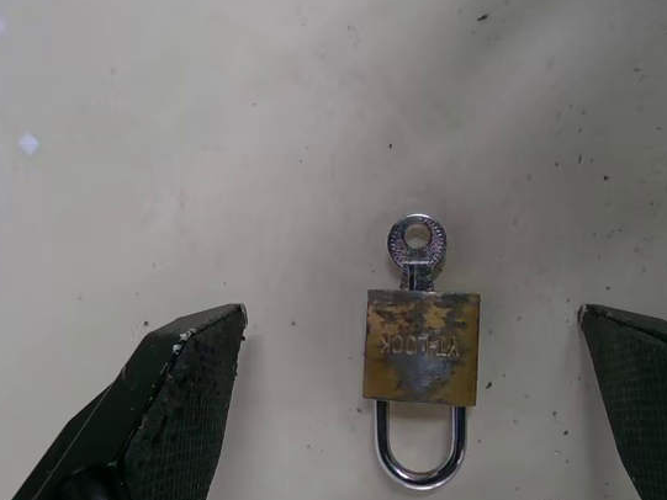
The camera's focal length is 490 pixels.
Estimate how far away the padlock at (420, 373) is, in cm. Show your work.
Actual span ≈ 5.7 cm
Edge pixels: (414, 488), (429, 217)
Span in the image = √((429 − 414)² + (488 − 217)²) = 271 px
Distance = focal length × actual span / span in the image = 490 × 5.7 / 271 = 10.3 cm
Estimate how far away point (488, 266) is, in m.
0.105
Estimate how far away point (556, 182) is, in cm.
10.5
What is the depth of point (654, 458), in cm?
7.6
